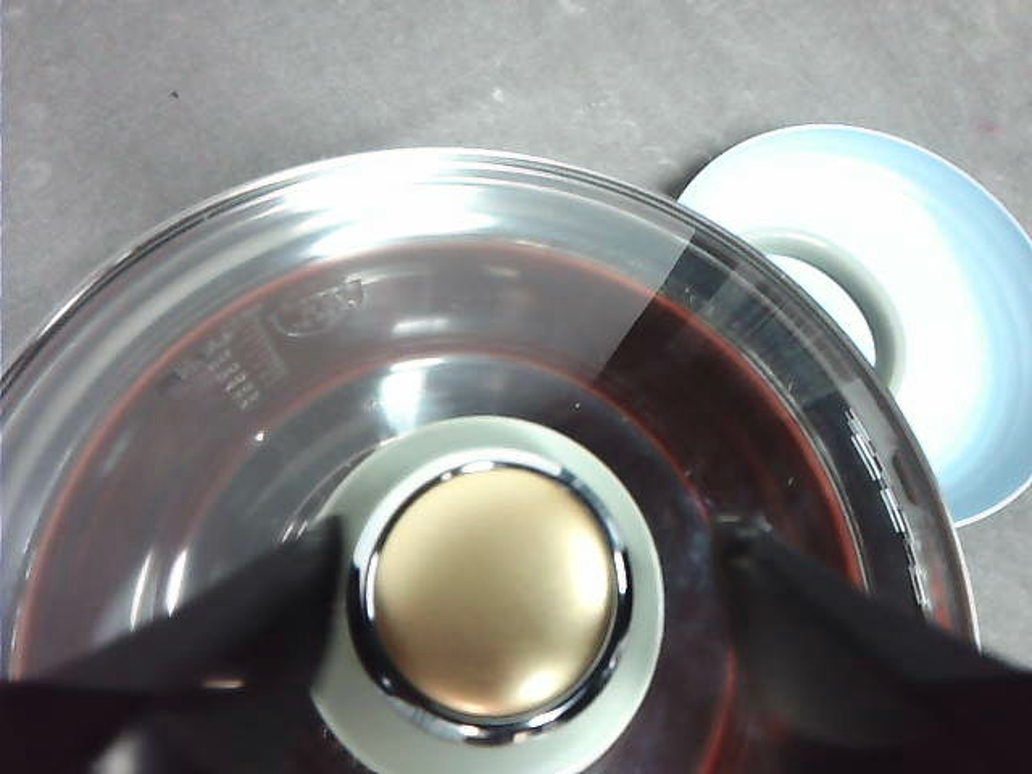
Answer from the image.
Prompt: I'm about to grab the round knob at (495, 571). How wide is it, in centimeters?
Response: Around 3.9 centimeters, I'd say.

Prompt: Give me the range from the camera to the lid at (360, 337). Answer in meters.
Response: Its depth is about 0.209 meters.

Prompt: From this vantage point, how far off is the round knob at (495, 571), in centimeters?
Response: 11.7 centimeters or so.

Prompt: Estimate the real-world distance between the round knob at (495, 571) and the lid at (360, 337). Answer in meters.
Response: About 0.111 meters, straight-line.

